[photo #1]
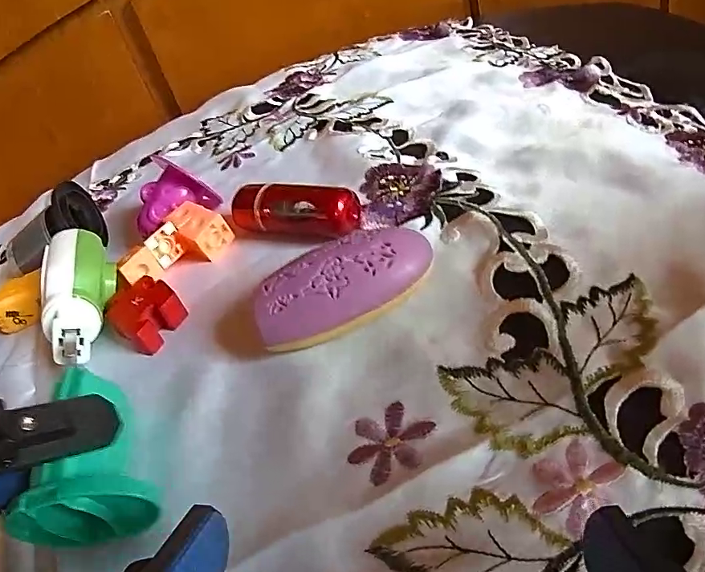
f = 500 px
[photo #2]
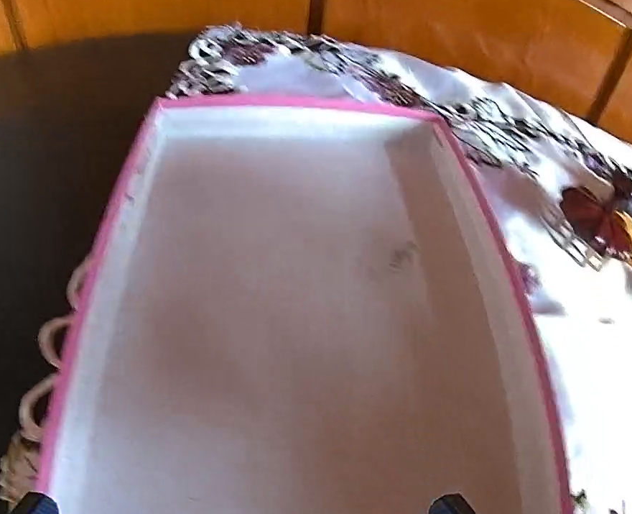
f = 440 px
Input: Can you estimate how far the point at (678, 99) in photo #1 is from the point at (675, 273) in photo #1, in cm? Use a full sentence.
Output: The estimated distance from the point at (678, 99) in photo #1 to the point at (675, 273) in photo #1 is 20.6 cm.
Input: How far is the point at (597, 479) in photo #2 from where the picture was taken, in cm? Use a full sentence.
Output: The depth of the point at (597, 479) in photo #2 is 16.5 cm.
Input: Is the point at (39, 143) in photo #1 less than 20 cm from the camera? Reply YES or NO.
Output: NO.
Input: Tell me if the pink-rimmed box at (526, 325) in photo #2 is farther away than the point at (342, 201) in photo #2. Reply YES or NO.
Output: NO.
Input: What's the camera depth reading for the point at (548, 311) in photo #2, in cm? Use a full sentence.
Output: The range from the camera to the point at (548, 311) in photo #2 is 22.9 cm.
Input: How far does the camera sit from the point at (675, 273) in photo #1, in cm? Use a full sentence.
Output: The distance from the camera to the point at (675, 273) in photo #1 comes out to 16.9 cm.
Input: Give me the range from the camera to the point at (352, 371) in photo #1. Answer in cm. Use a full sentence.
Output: The estimated depth of the point at (352, 371) in photo #1 from the camera is 17.7 cm.
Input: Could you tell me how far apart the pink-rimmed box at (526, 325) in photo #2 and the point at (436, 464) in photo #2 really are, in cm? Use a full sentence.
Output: Measured in 3D, the distance from the pink-rimmed box at (526, 325) in photo #2 to the point at (436, 464) in photo #2 is 7.4 cm.
